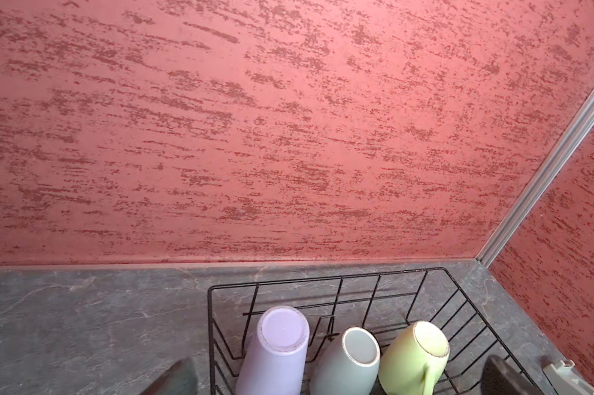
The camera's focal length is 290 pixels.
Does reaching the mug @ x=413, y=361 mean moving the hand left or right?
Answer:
Right.
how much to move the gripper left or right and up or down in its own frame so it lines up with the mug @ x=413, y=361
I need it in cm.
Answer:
Right: 10.7 cm, then down: 27.5 cm.
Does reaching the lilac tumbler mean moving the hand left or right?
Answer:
Left.
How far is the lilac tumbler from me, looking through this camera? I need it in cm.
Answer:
About 31.8 cm.
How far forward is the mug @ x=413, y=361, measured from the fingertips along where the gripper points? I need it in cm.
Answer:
About 20.9 cm.
